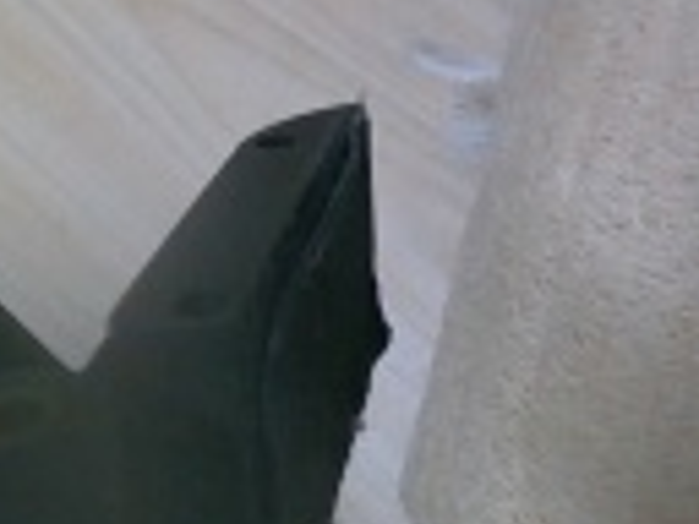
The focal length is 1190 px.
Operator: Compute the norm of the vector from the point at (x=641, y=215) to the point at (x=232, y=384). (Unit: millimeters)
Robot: 70
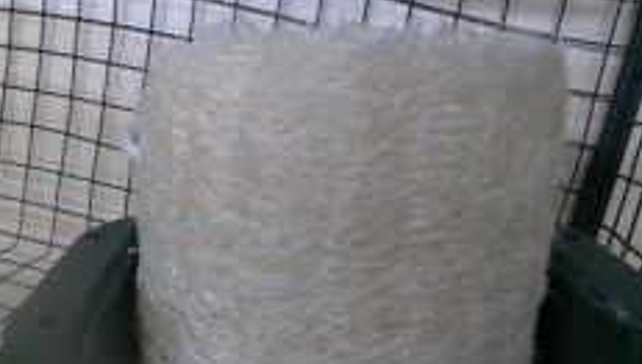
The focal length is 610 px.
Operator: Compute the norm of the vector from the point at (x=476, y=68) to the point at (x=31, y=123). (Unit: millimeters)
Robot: 176
